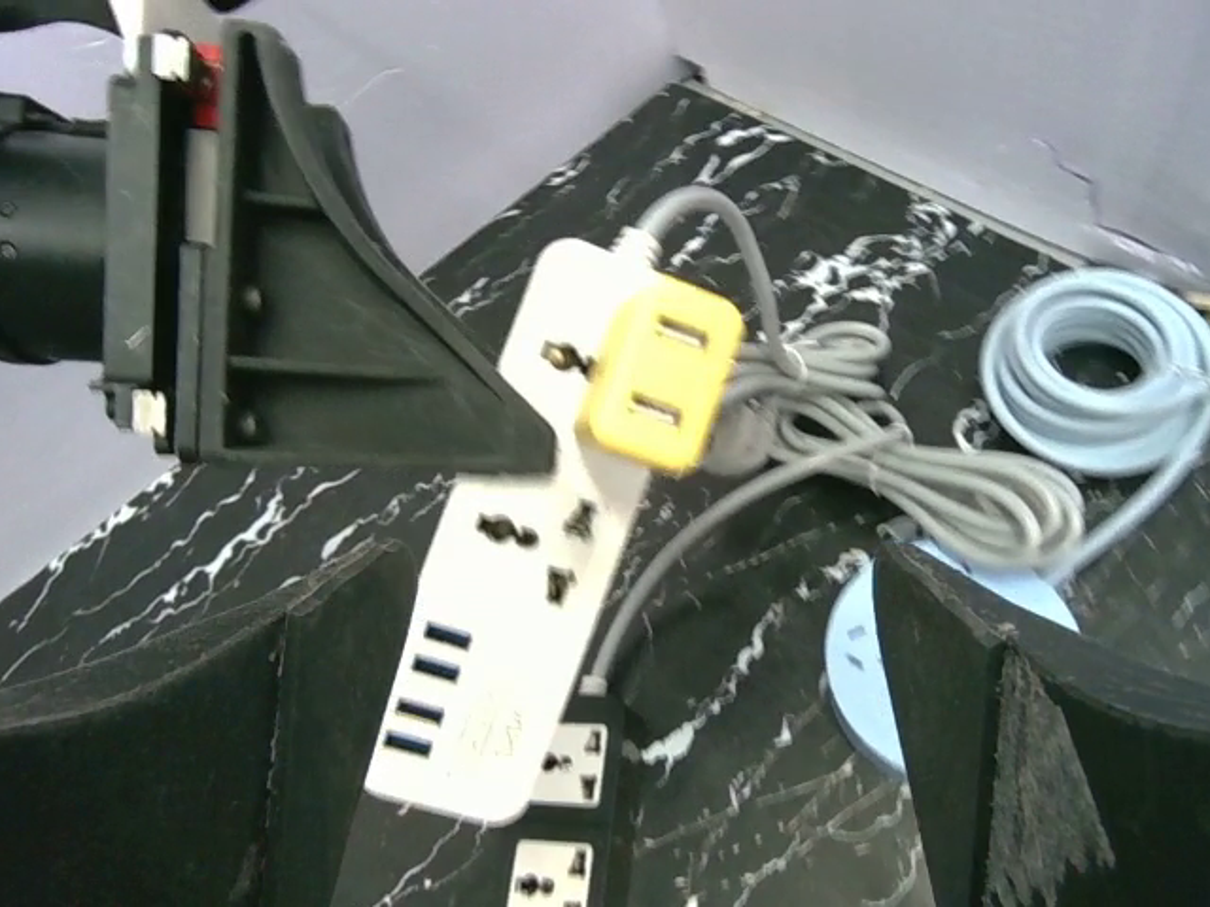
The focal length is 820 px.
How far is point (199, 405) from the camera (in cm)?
18.4
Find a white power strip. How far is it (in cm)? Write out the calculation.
Pixel: (522, 562)
Edge pixels: (433, 810), (631, 259)
Span in the image = √((631 - 433)² + (810 - 259)²) = 585 px
True span ≈ 15.9 cm
Depth = focal length · true span / span in the image = 820 · 15.9 / 585 = 22.3 cm
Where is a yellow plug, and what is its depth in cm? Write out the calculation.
Pixel: (672, 341)
Edge pixels: (632, 457), (690, 283)
Span in the image = √((690 - 632)² + (457 - 283)²) = 183 px
True span ≈ 4.0 cm
Depth = focal length · true span / span in the image = 820 · 4.0 / 183 = 17.9 cm
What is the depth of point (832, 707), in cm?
37.8
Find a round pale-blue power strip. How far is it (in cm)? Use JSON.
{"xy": [861, 698], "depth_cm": 35.0}
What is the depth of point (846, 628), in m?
0.367
